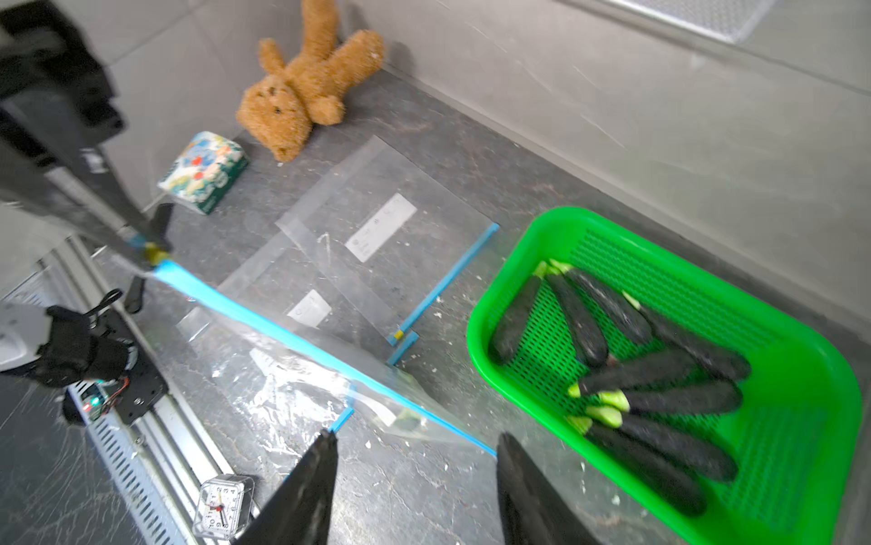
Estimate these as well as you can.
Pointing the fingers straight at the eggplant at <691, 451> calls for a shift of 31.9 cm to the right and 24.8 cm down.
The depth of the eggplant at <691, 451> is 35.9 cm.
